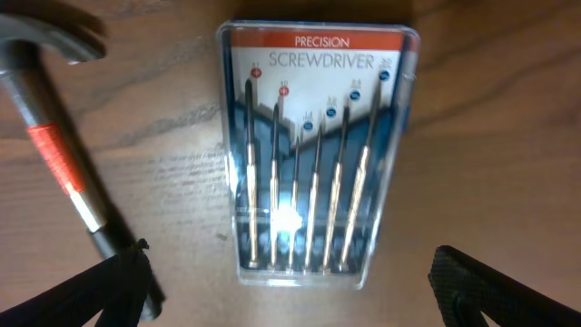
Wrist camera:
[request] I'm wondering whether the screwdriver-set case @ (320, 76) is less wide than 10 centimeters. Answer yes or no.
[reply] Yes.
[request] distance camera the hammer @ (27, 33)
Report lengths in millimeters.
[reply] That's 105 millimeters.
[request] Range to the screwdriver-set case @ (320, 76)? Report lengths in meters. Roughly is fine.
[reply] Its depth is about 0.12 meters.
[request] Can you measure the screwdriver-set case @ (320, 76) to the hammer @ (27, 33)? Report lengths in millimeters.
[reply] Estimated: 107 millimeters.
